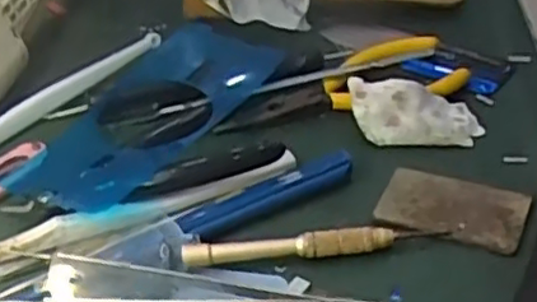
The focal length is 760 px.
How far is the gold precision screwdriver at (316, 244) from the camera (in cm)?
30.5
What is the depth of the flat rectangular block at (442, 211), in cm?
32.1
